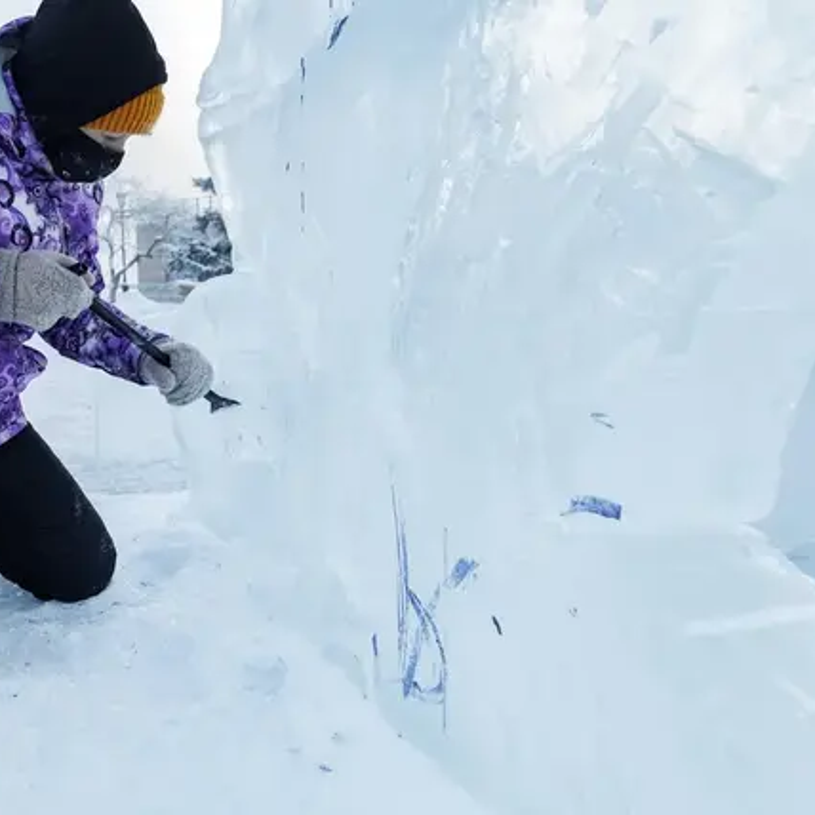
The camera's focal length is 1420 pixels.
In this image, the depth of the gray knit glove seen at <37, 288> is roughly 2.16 m.
